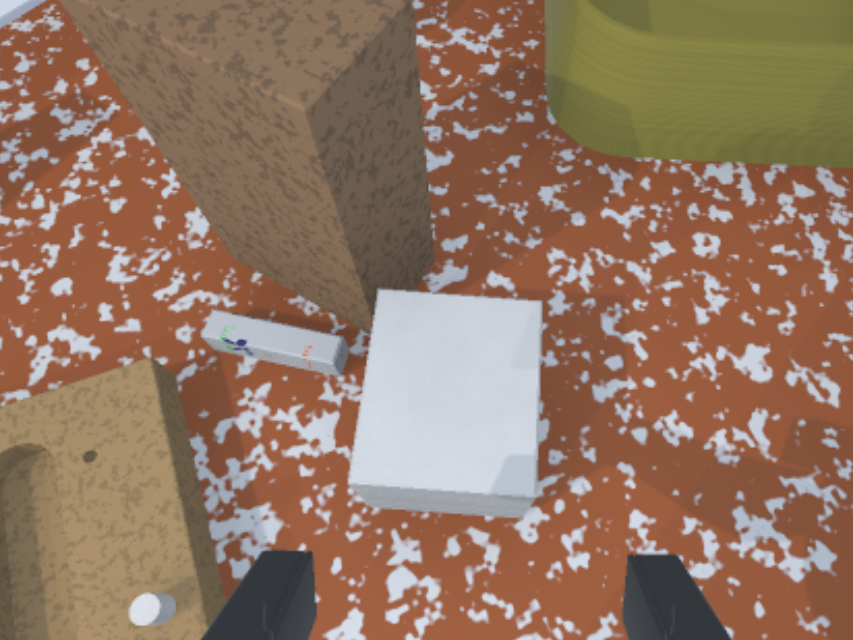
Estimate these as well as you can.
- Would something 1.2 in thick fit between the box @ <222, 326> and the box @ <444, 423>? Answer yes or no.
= No.
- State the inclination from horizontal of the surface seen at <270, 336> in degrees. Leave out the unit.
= 1
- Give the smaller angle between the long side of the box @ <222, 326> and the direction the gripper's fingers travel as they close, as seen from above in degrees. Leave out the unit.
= 12
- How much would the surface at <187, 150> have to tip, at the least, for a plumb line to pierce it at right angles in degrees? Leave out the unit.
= 90
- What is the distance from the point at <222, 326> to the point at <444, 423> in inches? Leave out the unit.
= 4.0
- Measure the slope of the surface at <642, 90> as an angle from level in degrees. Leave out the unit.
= 90
